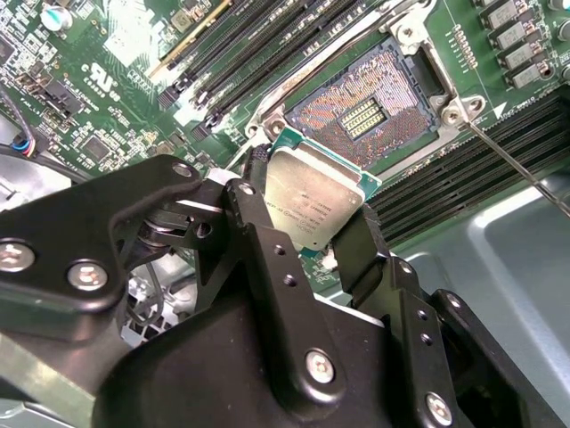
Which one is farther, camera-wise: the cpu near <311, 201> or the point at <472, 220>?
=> the point at <472, 220>
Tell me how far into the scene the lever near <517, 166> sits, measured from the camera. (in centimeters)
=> 14.2 cm
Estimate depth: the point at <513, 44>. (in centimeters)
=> 14.9 cm
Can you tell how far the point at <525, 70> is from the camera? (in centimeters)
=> 15.5 cm
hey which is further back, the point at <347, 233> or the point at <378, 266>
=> the point at <347, 233>
